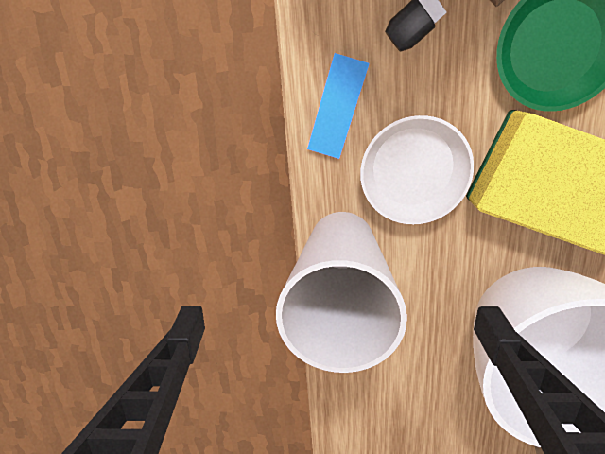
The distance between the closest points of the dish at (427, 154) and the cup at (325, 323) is 0.5 inches.
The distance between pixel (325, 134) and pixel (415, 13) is 3.4 inches.
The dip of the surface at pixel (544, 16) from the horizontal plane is 0 deg.
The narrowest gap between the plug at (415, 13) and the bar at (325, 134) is 0.7 inches.
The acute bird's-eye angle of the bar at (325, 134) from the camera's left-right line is 74 deg.
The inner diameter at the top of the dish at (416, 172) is 2.7 inches.
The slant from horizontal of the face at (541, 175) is 0 deg.
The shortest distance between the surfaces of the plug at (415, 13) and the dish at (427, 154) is 1.5 inches.
